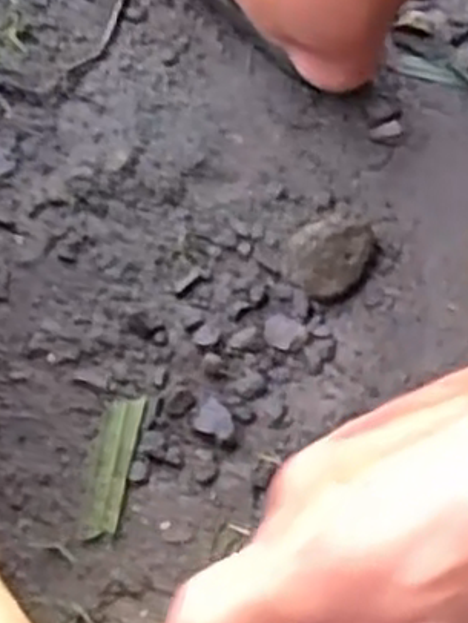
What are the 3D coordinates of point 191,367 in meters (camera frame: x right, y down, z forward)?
(-0.030, 0.039, 0.750)

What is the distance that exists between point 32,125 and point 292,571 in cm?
55.6

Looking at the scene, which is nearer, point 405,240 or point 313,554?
point 313,554

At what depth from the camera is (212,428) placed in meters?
0.739

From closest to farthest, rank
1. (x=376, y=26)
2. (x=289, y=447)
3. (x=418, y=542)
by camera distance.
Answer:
(x=418, y=542), (x=376, y=26), (x=289, y=447)

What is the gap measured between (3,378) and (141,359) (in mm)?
97

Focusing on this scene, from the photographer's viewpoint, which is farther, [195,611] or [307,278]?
[307,278]

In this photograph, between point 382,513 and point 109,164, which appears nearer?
point 382,513

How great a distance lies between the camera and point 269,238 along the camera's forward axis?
0.758m

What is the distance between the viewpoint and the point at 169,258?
2.502 feet

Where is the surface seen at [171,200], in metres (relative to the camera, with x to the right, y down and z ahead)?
(-0.045, -0.082, 0.764)

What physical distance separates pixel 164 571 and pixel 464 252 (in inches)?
12.06

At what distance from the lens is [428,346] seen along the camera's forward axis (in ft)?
2.405

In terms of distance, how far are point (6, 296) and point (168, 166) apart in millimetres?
148

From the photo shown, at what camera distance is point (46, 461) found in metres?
0.747

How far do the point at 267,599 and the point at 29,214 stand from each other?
52.6cm

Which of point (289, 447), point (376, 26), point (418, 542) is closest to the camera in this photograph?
point (418, 542)

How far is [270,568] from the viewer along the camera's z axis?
29.2 cm

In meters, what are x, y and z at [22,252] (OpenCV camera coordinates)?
(-0.152, -0.043, 0.767)

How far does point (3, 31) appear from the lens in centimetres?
78.0

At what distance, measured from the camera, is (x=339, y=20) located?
65.0 centimetres

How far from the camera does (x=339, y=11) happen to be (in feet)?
2.107

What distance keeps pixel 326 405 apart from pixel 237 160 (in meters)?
0.192
